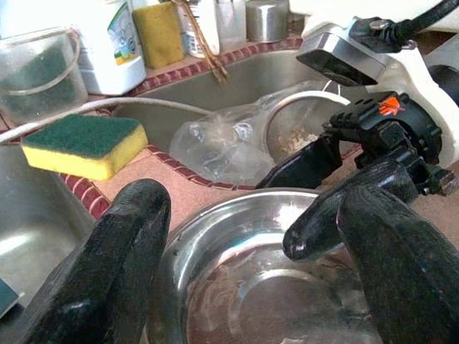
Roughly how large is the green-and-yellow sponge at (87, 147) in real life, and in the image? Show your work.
True span: about 10.7 cm
Opposite edges: (22, 142), (139, 151)
Span in the image = sqrt((139 - 22)^2 + (151 - 142)^2) = 117 px
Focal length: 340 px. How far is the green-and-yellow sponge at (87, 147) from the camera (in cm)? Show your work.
Distance = focal length * true span / span in the image = 340 * 10.7 / 117 = 31.1 cm
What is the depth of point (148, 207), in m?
0.087
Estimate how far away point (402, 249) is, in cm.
7.0
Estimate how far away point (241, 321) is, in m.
0.173
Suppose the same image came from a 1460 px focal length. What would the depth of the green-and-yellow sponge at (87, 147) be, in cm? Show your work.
Distance = focal length * true span / span in the image = 1460 * 10.7 / 117 = 133.5 cm
